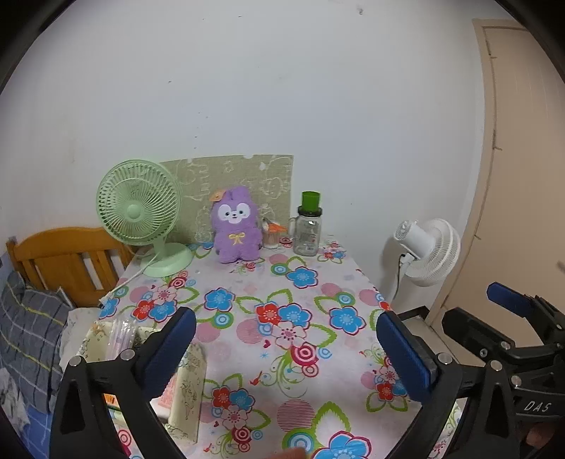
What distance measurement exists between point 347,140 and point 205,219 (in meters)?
0.546

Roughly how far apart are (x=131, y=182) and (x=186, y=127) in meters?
0.272

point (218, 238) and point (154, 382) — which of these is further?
point (218, 238)

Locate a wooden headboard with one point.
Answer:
(67, 257)

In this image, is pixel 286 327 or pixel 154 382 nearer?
pixel 154 382

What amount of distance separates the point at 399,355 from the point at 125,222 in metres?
0.532

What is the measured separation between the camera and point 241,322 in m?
0.421

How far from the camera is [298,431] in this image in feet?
0.755

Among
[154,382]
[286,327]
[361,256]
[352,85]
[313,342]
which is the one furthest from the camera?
[361,256]

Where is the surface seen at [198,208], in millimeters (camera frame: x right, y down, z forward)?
(-281, -124, 660)

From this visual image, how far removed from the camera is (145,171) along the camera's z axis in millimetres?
378

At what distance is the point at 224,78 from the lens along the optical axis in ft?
1.563

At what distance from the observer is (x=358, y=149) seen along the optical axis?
672 mm

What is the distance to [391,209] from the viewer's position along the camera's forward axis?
820 mm

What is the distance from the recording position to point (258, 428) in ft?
0.764

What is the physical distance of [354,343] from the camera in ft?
1.241

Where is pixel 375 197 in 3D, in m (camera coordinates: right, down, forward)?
(0.352, -0.190, 0.778)

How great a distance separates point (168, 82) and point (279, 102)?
1.164ft
